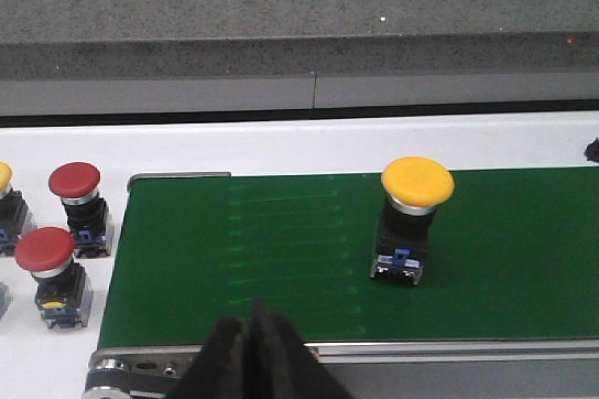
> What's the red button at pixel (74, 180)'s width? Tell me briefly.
Roughly 3.8 centimetres.
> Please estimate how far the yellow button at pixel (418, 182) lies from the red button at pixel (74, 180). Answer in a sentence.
I'd say 25.0 centimetres.
